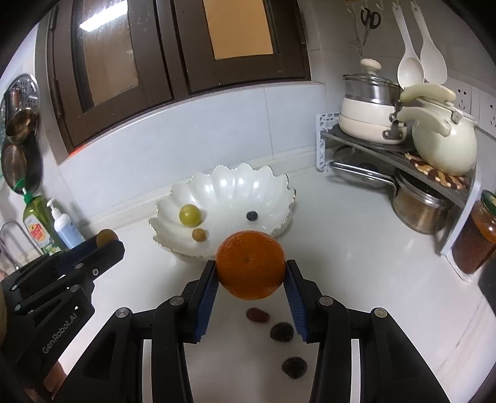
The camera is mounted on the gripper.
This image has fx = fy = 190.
### Any idea how wide the orange is?
The orange: about 4.0 cm.

### Tell which is farther away: the white scalloped bowl or the orange.
The white scalloped bowl, it's more distant.

